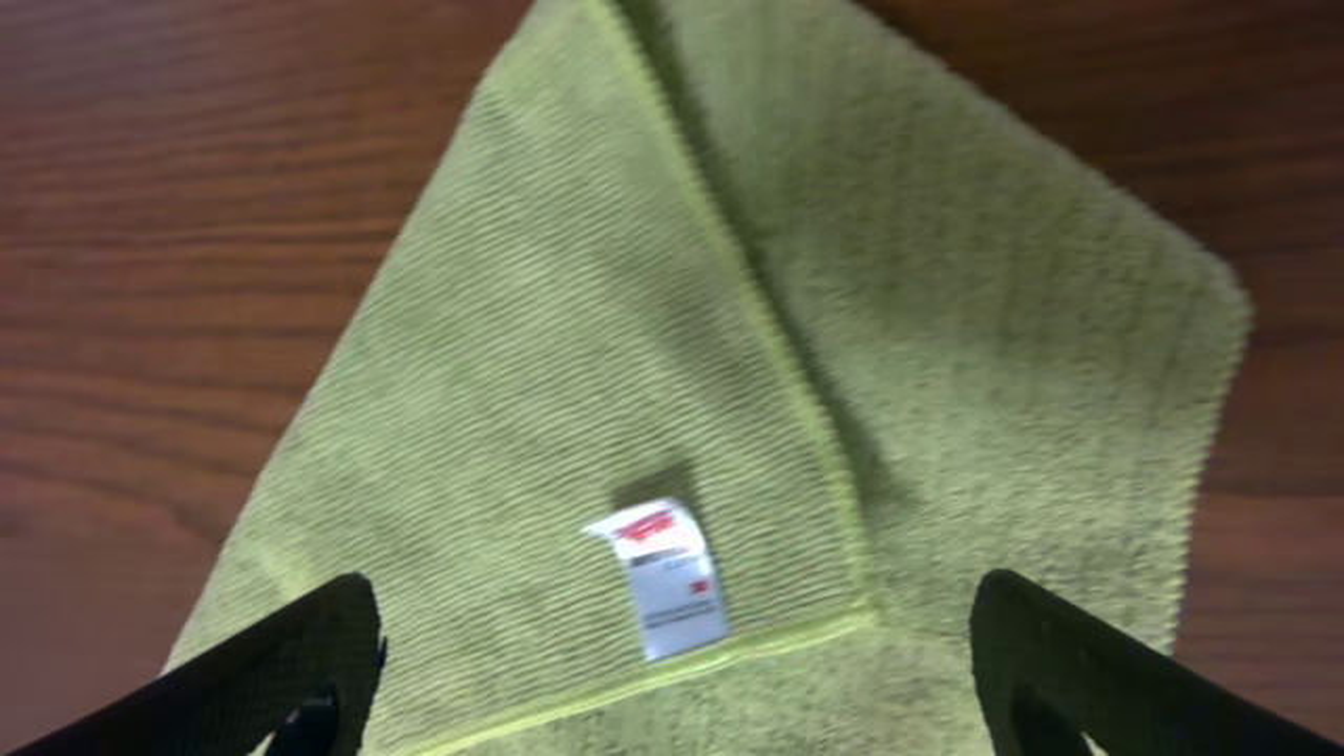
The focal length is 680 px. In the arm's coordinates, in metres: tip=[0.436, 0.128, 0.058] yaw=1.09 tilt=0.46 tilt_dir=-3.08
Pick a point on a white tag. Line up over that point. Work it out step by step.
White tag: pixel (652, 532)
Going straight down, the gripper lands at: (738, 510)
Error right in the picture: about -0.021 m
Error up in the picture: about -0.007 m
Picture right, in the arm's axes = (cos(yaw), sin(yaw)) = (cos(1.09), sin(1.09)) = (0.462, 0.887)
Picture up, in the arm's axes = (-sin(yaw), cos(yaw)) = (-0.887, 0.462)
Move = error right * picture right + error up * picture up = -0.021 * (0.462, 0.887) + (-0.007) * (-0.887, 0.462) = (-0.003, -0.022) m
New position = tip + move = (0.436, 0.128) + (-0.003, -0.022) = (0.433, 0.106) m
Distance to move = sqrt((-0.003)^2 + (-0.022)^2) = 0.022 m
Lined up to begin with (within 0.02 m)? 0.022 >= 0.02, so no
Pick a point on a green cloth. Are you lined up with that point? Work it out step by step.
Green cloth: pixel (763, 292)
Going straight down, the gripper lands at: (738, 510)
Error right in the picture: about 0.005 m
Error up in the picture: about 0.051 m
Picture right, in the arm's axes = (cos(yaw), sin(yaw)) = (cos(1.09), sin(1.09)) = (0.462, 0.887)
Picture up, in the arm's axes = (-sin(yaw), cos(yaw)) = (-0.887, 0.462)
Move = error right * picture right + error up * picture up = 0.005 * (0.462, 0.887) + 0.051 * (-0.887, 0.462) = (-0.043, 0.028) m
New position = tip + move = (0.436, 0.128) + (-0.043, 0.028) = (0.393, 0.156) m
Distance to move = sqrt((-0.043)^2 + 0.028^2) = 0.051 m
Lined up (within 0.02 m)? 0.051 >= 0.02, so no
